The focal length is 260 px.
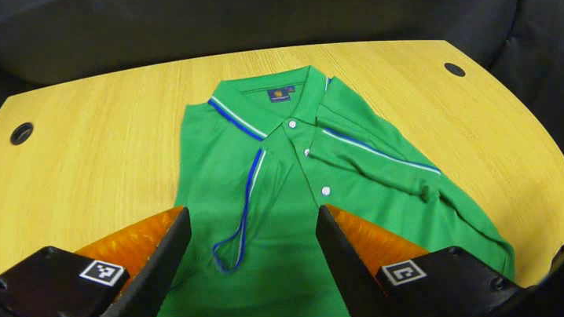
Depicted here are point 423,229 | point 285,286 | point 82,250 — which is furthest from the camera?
point 423,229

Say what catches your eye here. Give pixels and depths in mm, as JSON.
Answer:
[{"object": "green polo shirt", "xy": [273, 219], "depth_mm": 221}, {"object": "wooden tabletop", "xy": [86, 163], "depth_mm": 220}]

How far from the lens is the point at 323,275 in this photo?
19.3 centimetres

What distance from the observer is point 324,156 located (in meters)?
0.259

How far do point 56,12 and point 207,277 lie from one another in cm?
45.0

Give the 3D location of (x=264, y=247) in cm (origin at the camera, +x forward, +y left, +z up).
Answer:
(20.6, 1.3, -8.9)

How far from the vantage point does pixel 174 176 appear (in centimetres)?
23.0

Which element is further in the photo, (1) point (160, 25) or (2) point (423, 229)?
(1) point (160, 25)

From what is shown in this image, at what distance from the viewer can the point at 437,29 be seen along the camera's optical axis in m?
0.453

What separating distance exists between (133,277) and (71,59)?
43.8cm

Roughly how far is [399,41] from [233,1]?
36.5cm

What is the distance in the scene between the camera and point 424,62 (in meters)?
0.397

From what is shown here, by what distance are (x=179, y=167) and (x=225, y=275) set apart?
0.423 ft

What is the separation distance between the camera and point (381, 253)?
10.2cm

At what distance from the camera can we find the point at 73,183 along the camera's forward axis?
203 mm

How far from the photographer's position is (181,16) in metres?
0.297

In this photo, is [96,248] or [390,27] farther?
[390,27]

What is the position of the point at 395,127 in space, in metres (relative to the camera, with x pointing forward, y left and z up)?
(0.277, -0.136, 0.036)
